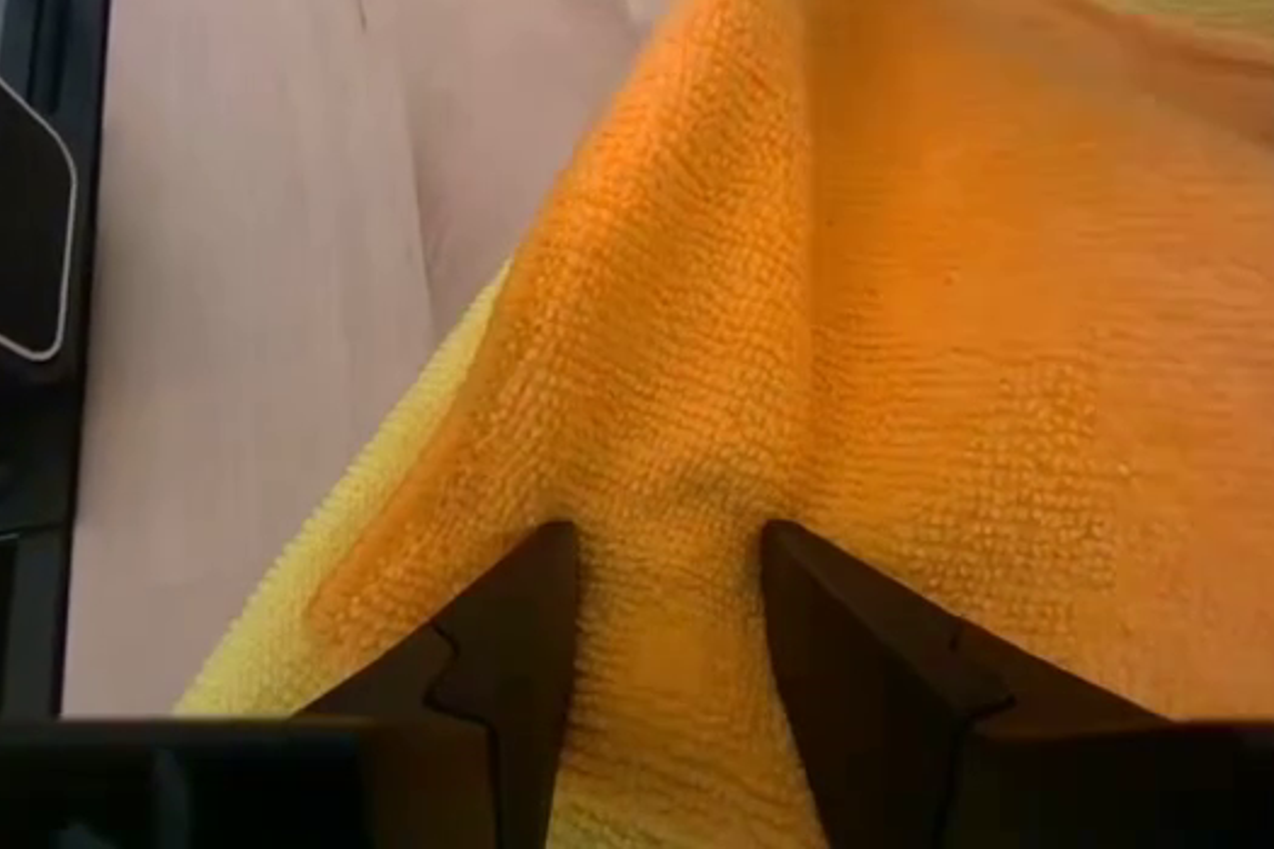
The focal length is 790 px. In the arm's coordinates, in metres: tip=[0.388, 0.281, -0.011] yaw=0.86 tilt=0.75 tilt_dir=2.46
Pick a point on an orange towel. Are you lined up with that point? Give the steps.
Orange towel: pixel (668, 522)
Going straight down, the gripper lands at: (681, 550)
Offset right in the image ≈ -0.002 m
Offset up in the image ≈ 0.002 m
Image right, in the arm's axes = (cos(yaw), sin(yaw)) = (cos(0.86), sin(0.86)) = (0.652, 0.758)
Image up, in the arm's axes = (-sin(yaw), cos(yaw)) = (-0.758, 0.652)
Move = offset right · image right + offset up · image up = -0.002 · (0.652, 0.758) + 0.002 · (-0.758, 0.652) = (-0.003, 0.000) m
New position = tip + move = (0.388, 0.281) + (-0.003, 0.000) = (0.385, 0.281) m
Length of the move = √((-0.003)² + 0.000²) = 0.003 m
Lined up (within 0.02 m)? 0.003 < 0.02, so yes
